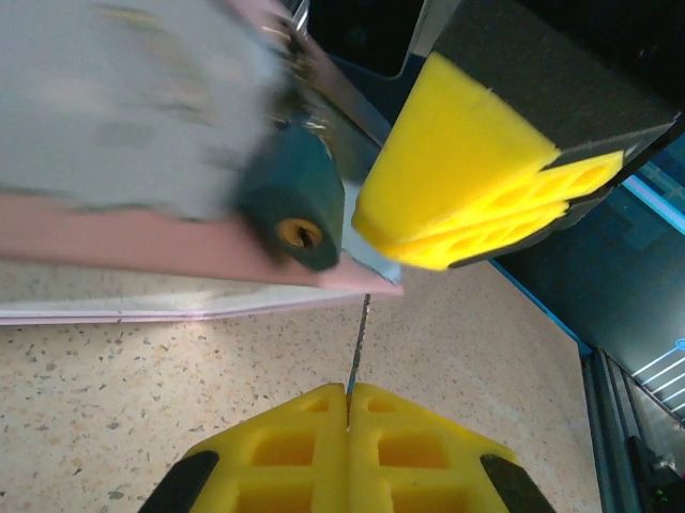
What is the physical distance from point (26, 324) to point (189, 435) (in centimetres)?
8.3

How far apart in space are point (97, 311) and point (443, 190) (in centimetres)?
17.9

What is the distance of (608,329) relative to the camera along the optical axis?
639 mm

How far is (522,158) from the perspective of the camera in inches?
3.27

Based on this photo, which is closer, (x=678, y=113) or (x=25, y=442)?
(x=678, y=113)

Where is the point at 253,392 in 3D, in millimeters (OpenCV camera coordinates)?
(-47, 71, 216)

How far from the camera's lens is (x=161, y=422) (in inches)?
7.00

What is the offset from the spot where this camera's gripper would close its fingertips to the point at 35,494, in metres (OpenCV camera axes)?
(-0.103, 0.045, 0.044)

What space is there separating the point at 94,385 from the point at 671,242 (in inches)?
27.64

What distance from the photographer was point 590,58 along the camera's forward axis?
96 millimetres

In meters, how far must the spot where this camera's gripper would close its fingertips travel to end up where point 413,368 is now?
0.24

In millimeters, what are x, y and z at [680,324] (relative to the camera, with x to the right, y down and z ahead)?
(488, 99, 595)

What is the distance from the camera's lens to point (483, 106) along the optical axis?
0.281 ft

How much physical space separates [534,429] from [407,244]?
1.115 ft

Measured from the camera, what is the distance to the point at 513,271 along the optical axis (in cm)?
68.6

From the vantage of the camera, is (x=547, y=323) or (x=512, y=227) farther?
(x=547, y=323)

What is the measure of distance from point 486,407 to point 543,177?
0.30 meters

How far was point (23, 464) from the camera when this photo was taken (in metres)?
0.14

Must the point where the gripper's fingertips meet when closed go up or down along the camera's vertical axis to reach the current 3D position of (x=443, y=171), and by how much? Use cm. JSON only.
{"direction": "up", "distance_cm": 5.2}

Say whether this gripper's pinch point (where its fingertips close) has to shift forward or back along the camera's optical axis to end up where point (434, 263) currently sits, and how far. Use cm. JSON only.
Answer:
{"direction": "forward", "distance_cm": 2.2}

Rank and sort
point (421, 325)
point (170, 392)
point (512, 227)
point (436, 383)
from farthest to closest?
point (421, 325) > point (436, 383) > point (170, 392) > point (512, 227)

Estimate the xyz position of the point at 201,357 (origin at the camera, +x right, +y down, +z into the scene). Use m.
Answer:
(-0.072, 0.052, 0.213)

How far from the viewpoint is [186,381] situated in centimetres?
19.9

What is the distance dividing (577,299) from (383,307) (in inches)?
17.54

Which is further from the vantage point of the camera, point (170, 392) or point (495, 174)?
point (170, 392)

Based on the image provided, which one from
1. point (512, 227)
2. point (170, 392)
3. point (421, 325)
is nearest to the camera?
point (512, 227)

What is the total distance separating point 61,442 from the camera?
15.2 cm
